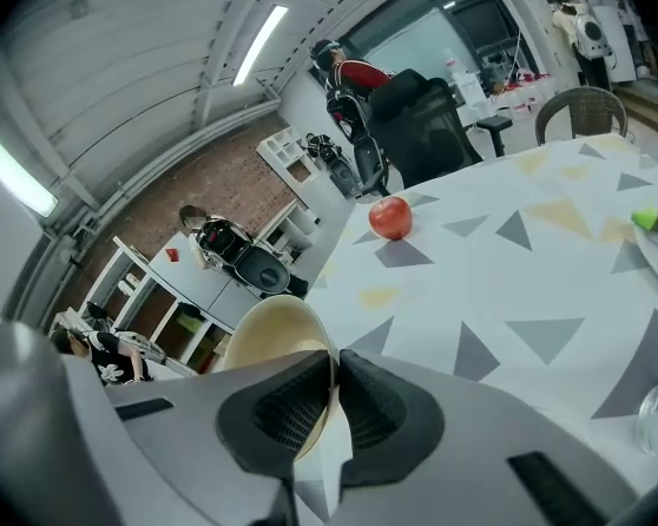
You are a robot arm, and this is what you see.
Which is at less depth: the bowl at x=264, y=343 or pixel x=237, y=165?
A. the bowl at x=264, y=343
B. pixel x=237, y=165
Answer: A
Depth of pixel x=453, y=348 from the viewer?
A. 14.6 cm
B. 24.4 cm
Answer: A
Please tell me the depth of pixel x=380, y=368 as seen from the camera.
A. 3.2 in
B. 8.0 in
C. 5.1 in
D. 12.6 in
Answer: A
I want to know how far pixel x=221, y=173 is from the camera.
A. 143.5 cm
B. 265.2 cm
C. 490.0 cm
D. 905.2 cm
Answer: B
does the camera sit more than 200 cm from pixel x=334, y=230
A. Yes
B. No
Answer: A
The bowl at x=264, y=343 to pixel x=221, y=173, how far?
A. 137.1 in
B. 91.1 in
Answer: A
